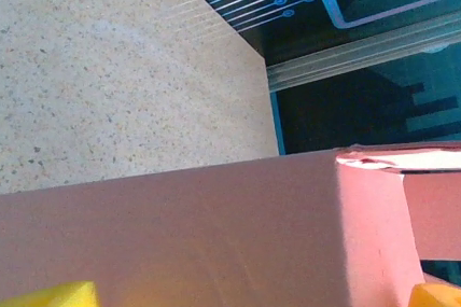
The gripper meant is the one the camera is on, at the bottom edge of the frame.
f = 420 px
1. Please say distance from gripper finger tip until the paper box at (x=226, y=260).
around 1.5 cm
